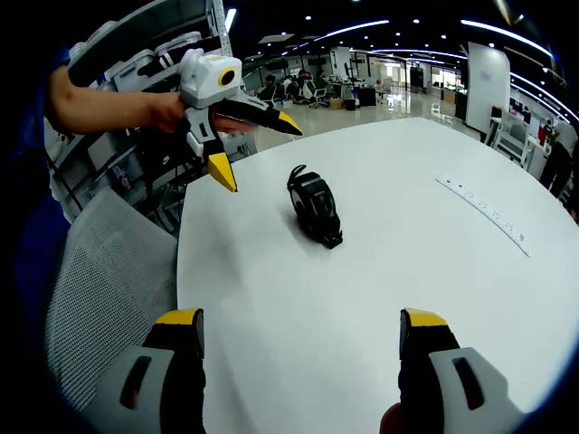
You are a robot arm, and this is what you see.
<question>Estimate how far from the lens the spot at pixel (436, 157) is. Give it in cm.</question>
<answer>~43.3 centimeters</answer>
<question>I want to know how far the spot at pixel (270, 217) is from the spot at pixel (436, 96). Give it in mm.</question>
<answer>~6951 millimeters</answer>
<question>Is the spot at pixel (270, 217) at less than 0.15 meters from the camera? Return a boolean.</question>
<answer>False</answer>
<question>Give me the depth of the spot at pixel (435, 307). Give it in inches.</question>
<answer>~6.9 inches</answer>
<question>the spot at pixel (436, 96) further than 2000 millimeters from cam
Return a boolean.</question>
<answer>True</answer>
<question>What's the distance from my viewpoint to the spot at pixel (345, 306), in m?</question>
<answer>~0.210 meters</answer>
